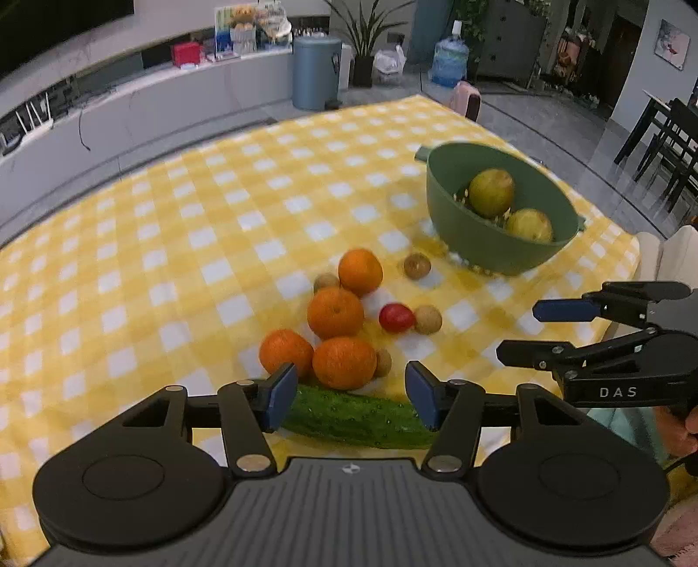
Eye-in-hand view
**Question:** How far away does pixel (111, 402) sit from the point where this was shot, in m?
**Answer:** About 0.218 metres.

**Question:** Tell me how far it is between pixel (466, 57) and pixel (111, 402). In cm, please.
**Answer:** Straight line: 275.9 centimetres.

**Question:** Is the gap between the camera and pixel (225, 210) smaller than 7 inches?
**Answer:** no

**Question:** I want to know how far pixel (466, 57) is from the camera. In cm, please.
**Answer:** It's 189.9 centimetres away.

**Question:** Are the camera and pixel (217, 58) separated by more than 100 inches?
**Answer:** no

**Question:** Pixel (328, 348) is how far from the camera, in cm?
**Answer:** Looks like 22.6 centimetres.

